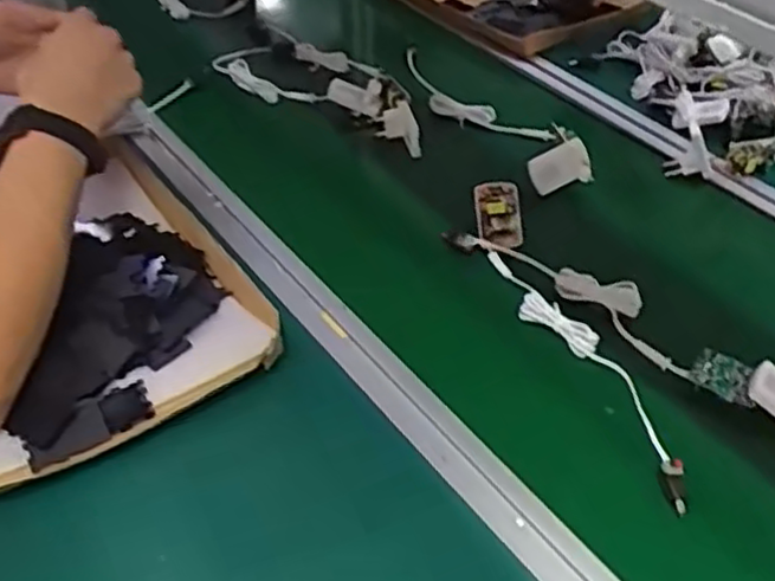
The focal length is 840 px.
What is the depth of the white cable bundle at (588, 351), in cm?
66.1
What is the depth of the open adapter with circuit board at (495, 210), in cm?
77.1
